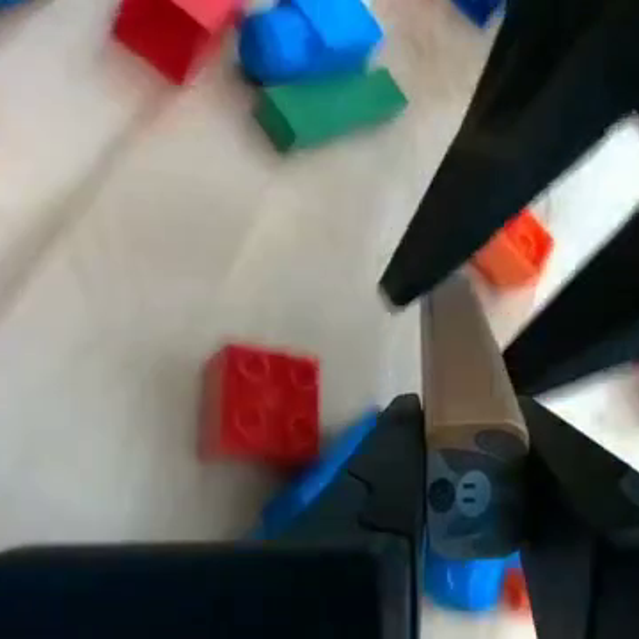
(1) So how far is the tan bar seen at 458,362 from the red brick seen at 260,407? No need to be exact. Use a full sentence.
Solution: The segment joining the tan bar seen at 458,362 and the red brick seen at 260,407 has a length of 82mm.
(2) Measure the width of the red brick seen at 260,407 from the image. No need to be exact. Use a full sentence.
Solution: The real width of the red brick seen at 260,407 is roughly 34mm.
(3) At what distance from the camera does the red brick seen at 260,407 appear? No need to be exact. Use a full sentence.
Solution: The range from the camera to the red brick seen at 260,407 is 162mm.
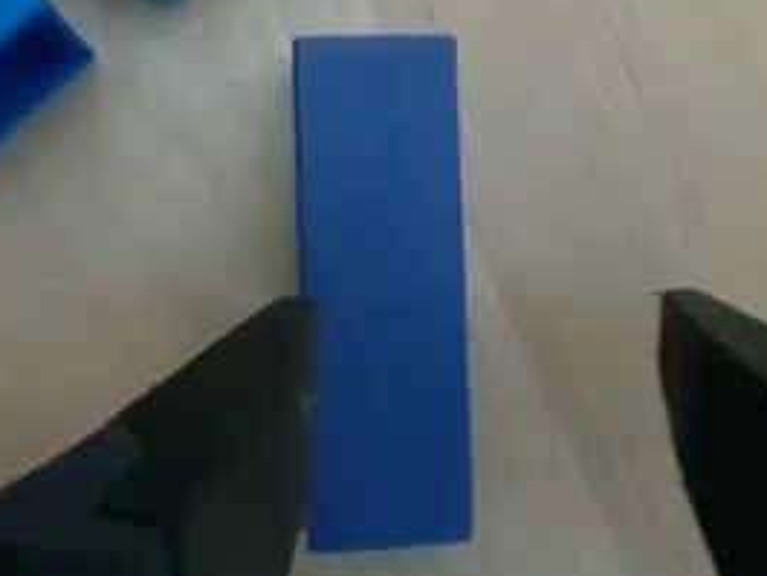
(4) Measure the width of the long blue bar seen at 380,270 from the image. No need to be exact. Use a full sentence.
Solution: The real width of the long blue bar seen at 380,270 is roughly 23mm.
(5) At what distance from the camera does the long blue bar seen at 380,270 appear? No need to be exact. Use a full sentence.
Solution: The range from the camera to the long blue bar seen at 380,270 is 134mm.
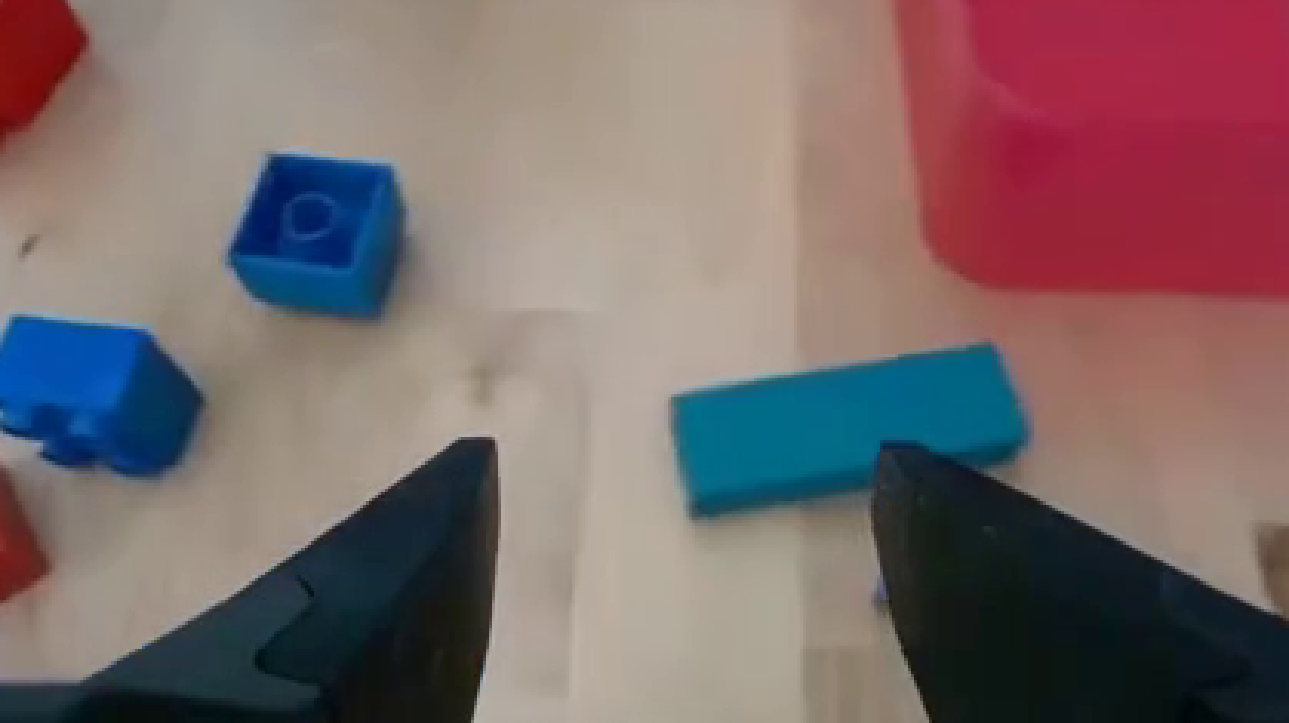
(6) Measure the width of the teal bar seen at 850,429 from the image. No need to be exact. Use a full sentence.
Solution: The real width of the teal bar seen at 850,429 is roughly 26mm.
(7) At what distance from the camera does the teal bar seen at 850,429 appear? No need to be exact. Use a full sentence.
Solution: The range from the camera to the teal bar seen at 850,429 is 208mm.
